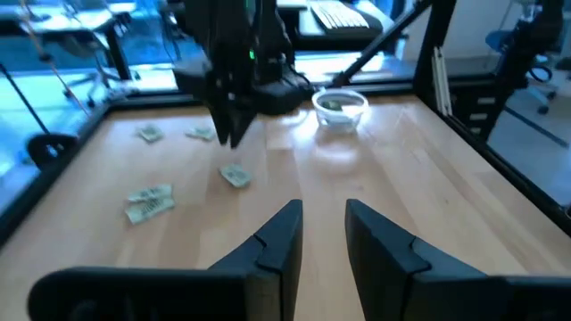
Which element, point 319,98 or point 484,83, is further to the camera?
point 484,83

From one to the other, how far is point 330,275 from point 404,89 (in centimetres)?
53.9

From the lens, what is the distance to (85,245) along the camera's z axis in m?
0.360

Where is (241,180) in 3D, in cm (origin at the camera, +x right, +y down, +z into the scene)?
(-7.4, 2.7, 45.6)

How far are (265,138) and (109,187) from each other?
273 mm

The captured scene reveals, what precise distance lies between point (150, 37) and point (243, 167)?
309.6 centimetres

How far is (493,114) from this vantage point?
28.90 inches

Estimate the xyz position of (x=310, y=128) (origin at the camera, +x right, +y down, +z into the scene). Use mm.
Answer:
(44, -70, 585)

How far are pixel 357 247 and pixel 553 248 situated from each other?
409 millimetres

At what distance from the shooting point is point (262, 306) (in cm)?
4.6

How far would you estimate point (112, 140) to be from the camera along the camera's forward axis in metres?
0.551

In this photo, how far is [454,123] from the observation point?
0.586 metres

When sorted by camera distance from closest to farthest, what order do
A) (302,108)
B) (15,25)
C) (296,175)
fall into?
1. (296,175)
2. (302,108)
3. (15,25)

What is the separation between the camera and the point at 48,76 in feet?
9.973

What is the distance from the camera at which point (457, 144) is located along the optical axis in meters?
0.531

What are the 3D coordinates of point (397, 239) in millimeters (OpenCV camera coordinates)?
(28, 19, 73)

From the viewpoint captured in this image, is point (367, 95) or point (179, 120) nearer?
point (179, 120)

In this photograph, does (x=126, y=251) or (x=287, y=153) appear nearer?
(x=126, y=251)

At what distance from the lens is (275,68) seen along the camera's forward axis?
62.0cm

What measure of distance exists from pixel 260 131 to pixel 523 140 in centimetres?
228.8

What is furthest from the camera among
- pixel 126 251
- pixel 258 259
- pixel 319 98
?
pixel 319 98

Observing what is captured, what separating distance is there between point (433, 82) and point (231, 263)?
72.5cm

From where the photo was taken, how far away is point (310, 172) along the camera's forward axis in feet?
1.557
